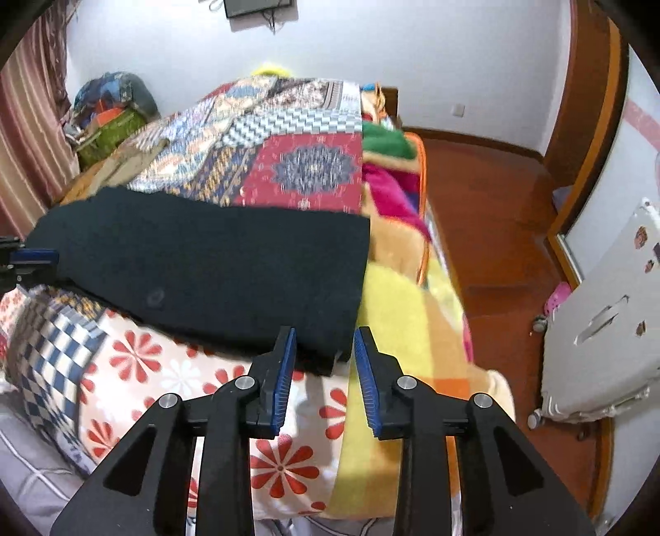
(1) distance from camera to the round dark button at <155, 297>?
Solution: 16.5 cm
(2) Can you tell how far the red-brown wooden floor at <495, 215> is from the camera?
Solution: 104.1 cm
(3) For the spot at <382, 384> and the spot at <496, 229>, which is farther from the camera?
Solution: The spot at <496, 229>
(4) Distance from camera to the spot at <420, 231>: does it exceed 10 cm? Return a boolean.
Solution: True
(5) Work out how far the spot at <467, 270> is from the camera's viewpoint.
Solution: 87.9 cm
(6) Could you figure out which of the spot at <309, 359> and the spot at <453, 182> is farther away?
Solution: The spot at <453, 182>
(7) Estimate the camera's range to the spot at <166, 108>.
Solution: 132.0 cm
